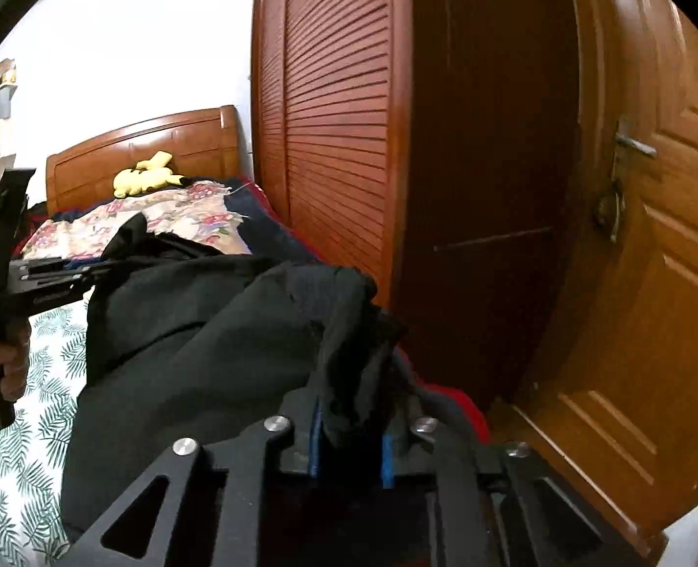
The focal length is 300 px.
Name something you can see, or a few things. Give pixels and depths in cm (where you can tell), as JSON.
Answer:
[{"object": "panelled wooden door", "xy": [680, 258]}, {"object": "metal handle", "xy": [633, 146]}, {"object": "louvered wardrobe", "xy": [342, 136], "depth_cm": 55.3}]

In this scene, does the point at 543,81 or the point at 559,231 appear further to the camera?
the point at 559,231

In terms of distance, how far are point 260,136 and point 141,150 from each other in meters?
0.80

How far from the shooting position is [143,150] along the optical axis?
1.39 meters

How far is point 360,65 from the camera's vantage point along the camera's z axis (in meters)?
0.42

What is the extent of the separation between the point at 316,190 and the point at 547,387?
0.93 meters

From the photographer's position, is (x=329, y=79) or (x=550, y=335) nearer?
(x=329, y=79)

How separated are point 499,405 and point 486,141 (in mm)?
926

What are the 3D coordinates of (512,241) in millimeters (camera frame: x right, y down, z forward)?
(338, -89, 557)

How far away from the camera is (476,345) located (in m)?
0.67

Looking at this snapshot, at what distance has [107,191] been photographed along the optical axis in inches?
52.43

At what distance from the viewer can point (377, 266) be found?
21.16 inches

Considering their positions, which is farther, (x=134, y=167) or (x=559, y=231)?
(x=134, y=167)

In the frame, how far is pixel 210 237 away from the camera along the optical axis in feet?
2.38

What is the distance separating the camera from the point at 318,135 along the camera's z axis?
66.3 cm

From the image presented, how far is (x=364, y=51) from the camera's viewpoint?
1.285 ft

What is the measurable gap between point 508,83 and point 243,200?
3.425ft

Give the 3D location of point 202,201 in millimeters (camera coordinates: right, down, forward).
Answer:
(-687, -387, 1264)
